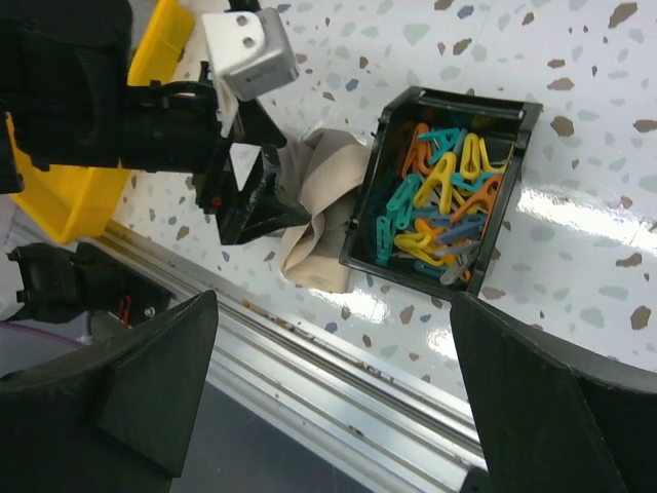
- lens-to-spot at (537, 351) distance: 8.8 centimetres
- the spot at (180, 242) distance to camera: 53.9 centimetres
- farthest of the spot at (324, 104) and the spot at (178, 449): the spot at (324, 104)
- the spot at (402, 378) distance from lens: 40.8 centimetres
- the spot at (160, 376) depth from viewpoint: 10.1 centimetres
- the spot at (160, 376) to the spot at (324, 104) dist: 41.0 centimetres
